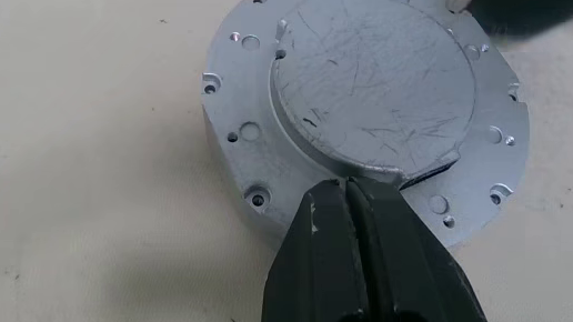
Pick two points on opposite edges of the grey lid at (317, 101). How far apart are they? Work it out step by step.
True size ≈ 9.1 cm
Edges: (202, 97), (527, 110)
Size in pixels = √((527 - 202)² + (110 - 97)²) = 325 px
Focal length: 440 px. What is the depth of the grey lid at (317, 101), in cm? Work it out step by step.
Depth = focal length × true size / size in pixels = 440 × 9.1 / 325 = 12.3 cm
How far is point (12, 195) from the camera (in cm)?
11.8
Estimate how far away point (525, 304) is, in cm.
13.2
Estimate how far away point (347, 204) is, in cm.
9.0
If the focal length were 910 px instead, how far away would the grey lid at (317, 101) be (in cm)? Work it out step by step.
Depth = focal length × true size / size in pixels = 910 × 9.1 / 325 = 25.5 cm
